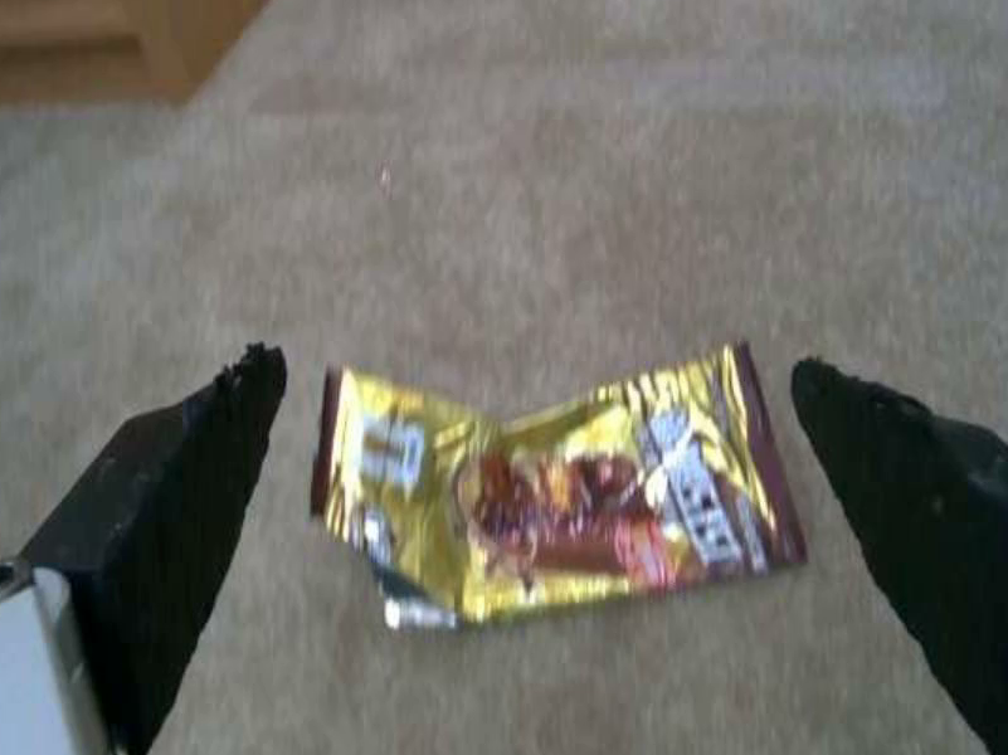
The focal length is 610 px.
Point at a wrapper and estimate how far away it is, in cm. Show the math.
Location: (548, 498)
Endpoints: (311, 501), (784, 475)
Apparent size = √((784 - 311)² + (501 - 475)²) = 474 px
Physical size ≈ 19.7 cm
Depth = focal length × physical size / apparent size = 610 × 19.7 / 474 = 25.4 cm
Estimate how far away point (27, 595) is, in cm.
6.7
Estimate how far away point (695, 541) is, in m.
0.251
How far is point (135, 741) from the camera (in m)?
0.077
